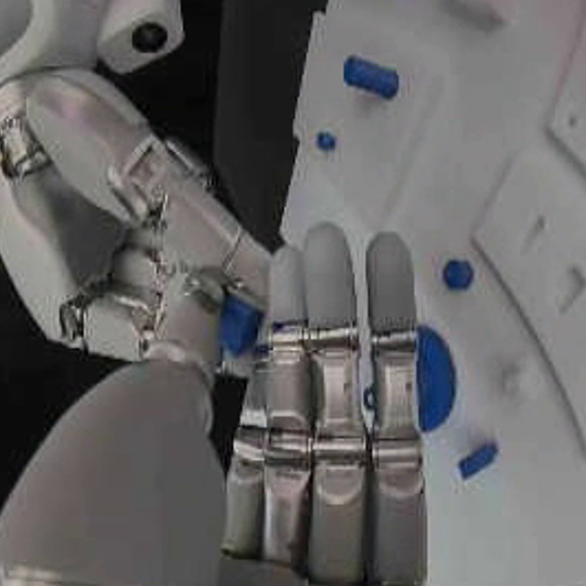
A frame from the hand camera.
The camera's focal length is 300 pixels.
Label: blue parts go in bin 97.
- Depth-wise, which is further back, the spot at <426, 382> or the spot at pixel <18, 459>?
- the spot at pixel <18, 459>
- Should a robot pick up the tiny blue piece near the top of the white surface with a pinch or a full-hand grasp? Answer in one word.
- Pinch
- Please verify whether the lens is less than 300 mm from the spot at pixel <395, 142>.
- yes
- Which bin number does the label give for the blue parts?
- Bin 97
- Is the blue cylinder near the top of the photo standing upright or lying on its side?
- It is lying on its side.
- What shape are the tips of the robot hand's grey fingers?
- The fingertips are rounded.
